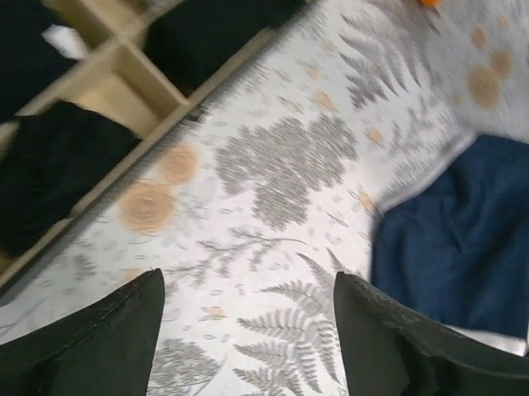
Q: Suppose the floral cloth at (x=346, y=119) gets bumped leftward in the photo. Does that move it toward the centre?
A: yes
Q: If you stood where the camera is, facing the same way, which way, right or left, would you turn your head to look straight at the floral cloth at (x=346, y=119)?
A: right
Q: Is the navy fabric at (x=452, y=246) lost if only the right half of the frame is kept?
A: no
